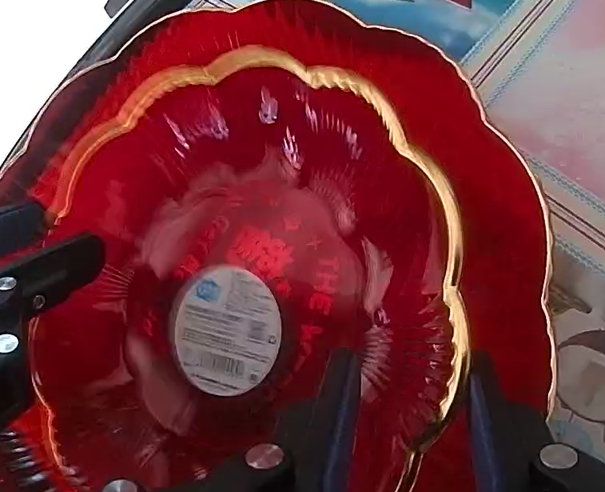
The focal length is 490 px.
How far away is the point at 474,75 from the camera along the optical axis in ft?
0.571

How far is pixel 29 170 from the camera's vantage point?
0.566ft

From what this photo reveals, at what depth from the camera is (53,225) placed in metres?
0.173

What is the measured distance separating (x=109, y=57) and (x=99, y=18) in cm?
147.3

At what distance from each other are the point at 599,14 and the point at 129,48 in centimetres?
19.3

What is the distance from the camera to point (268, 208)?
17.1cm

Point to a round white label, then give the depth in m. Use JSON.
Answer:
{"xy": [227, 329], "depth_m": 0.163}

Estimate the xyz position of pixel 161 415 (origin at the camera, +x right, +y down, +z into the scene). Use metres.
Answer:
(-0.051, 0.058, 0.162)

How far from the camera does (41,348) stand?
0.161m

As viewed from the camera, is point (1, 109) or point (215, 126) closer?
point (215, 126)

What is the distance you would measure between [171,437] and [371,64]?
138 mm

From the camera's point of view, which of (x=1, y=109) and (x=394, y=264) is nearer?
(x=394, y=264)

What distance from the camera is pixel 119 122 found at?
173 mm

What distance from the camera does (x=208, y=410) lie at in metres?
0.157

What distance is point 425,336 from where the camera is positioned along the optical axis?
0.398ft

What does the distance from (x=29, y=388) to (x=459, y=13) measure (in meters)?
0.203

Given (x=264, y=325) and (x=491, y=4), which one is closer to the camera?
(x=264, y=325)

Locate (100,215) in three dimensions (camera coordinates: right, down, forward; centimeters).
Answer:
(-7.8, -1.1, 17.7)
